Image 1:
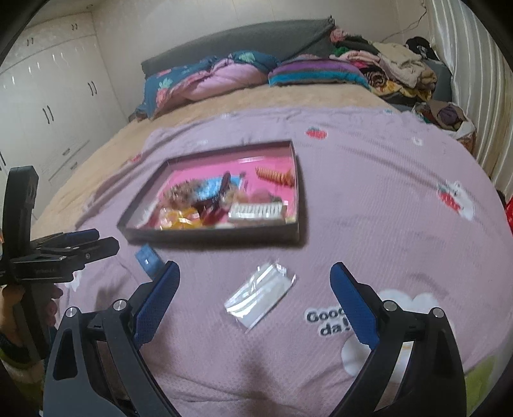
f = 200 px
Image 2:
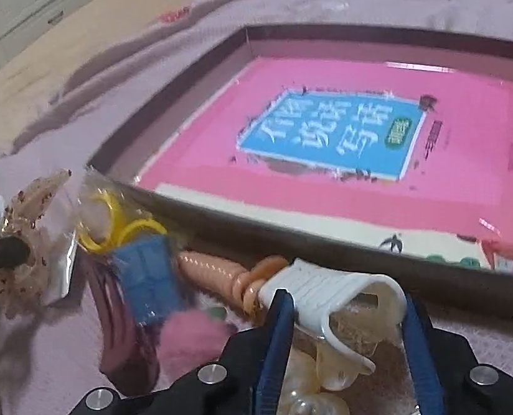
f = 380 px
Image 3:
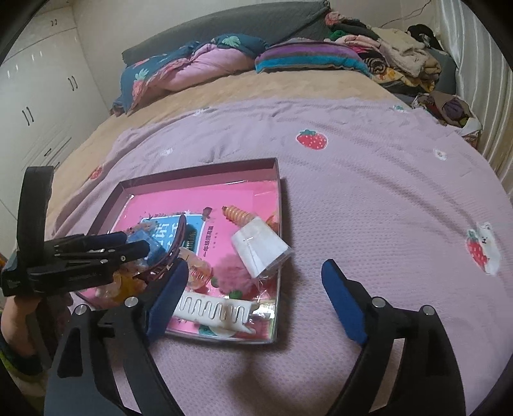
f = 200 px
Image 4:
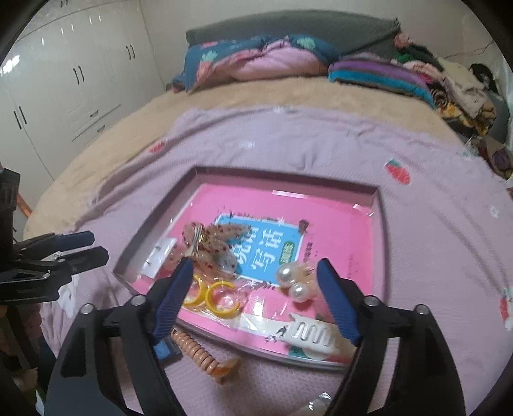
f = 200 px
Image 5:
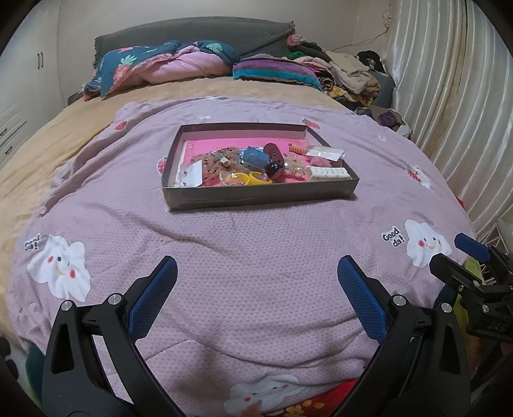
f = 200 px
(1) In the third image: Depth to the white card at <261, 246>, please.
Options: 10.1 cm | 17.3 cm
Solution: 17.3 cm
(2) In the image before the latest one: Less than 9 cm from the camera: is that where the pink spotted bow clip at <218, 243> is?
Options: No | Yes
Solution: No
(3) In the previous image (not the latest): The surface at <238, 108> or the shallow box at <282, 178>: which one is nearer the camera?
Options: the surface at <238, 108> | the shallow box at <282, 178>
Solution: the shallow box at <282, 178>
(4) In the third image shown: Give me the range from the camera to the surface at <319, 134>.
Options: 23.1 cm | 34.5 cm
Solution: 34.5 cm
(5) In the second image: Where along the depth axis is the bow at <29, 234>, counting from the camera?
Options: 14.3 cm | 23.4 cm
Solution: 23.4 cm
